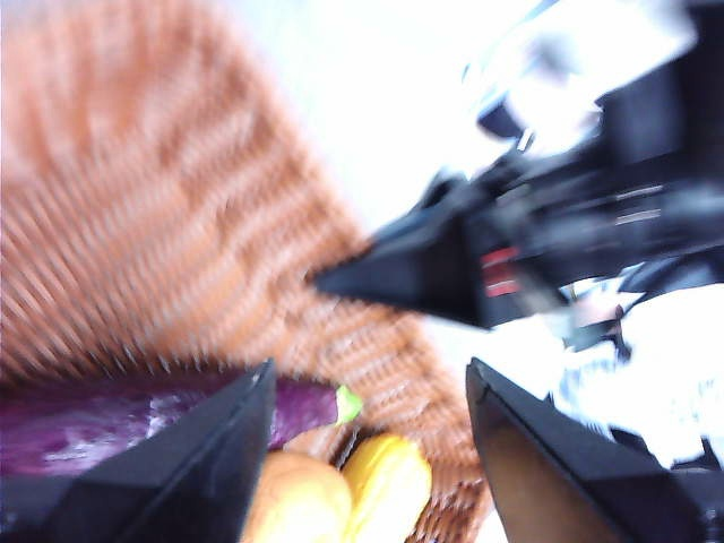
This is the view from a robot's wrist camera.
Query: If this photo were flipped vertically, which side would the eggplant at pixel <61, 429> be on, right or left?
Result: left
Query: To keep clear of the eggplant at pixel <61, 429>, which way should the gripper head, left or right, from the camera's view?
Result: right
